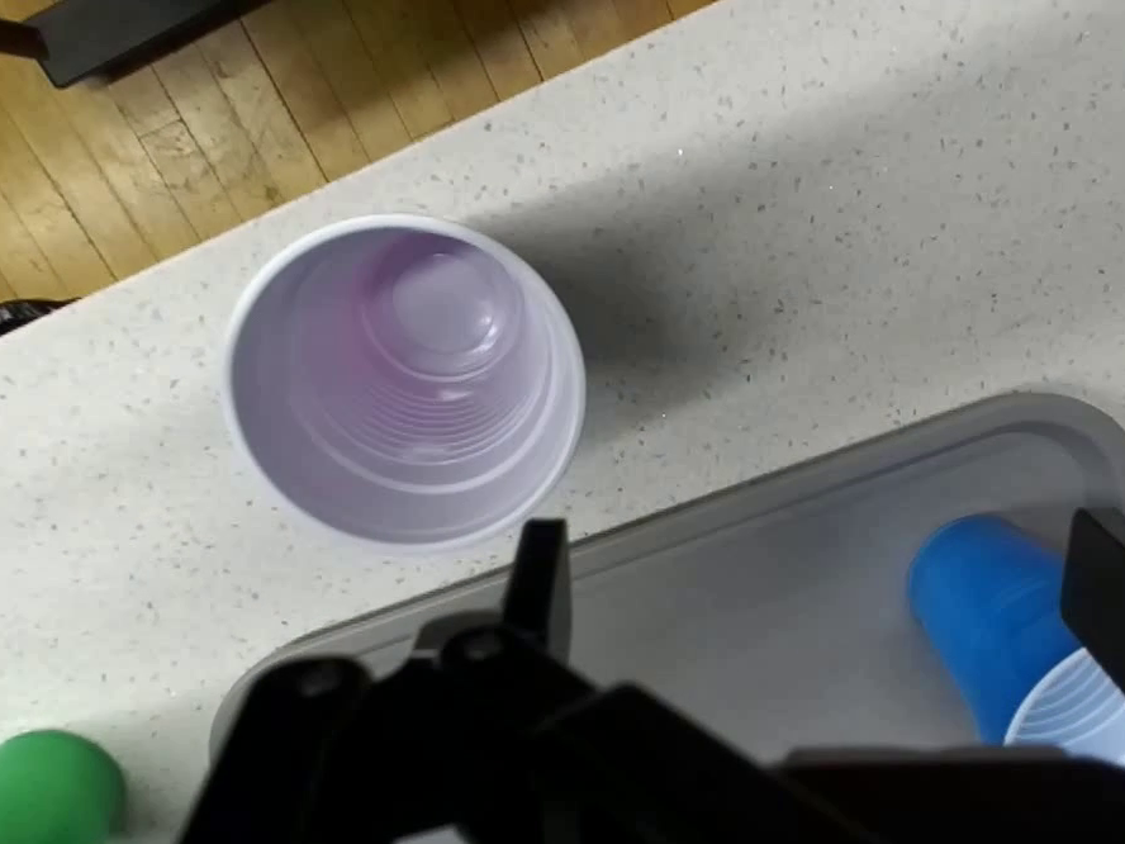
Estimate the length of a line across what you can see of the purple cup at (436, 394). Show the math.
Actual size ~ 9.1 cm
Edges: (238, 306), (570, 454)
Size in the image = sqrt((570 - 238)**2 + (454 - 306)**2) = 363 px
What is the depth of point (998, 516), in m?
0.41
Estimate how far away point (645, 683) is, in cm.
41.6
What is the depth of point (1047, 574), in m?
0.35
